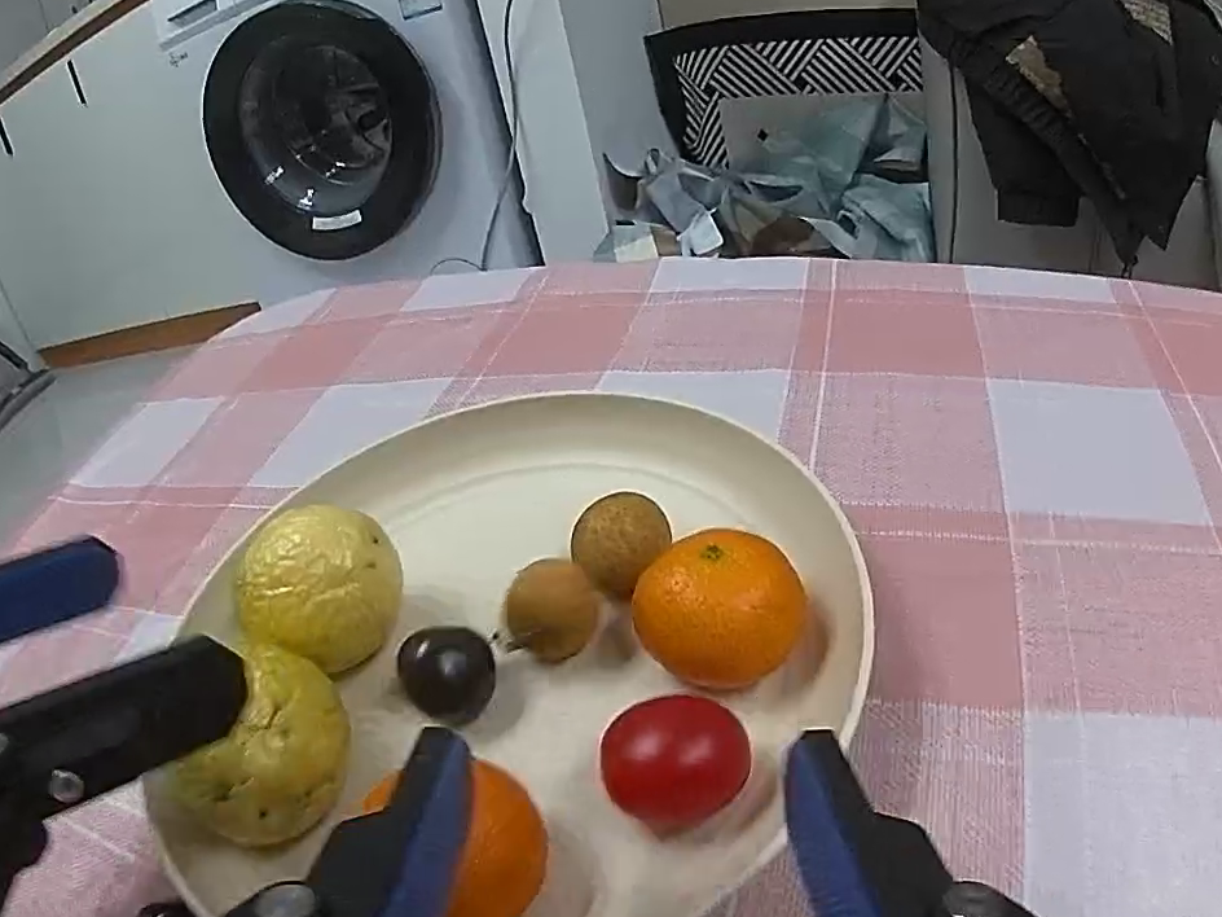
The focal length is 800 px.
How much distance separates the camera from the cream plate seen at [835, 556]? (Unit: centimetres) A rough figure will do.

Approximately 19cm

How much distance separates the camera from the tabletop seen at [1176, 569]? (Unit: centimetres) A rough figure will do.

Approximately 19cm

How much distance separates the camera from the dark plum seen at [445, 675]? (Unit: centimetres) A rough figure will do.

Approximately 19cm

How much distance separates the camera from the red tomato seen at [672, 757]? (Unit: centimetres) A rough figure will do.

Approximately 16cm

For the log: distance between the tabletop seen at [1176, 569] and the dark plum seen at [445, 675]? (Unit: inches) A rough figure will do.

Approximately 8in

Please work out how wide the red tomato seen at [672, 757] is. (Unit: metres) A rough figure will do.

Approximately 0.03m

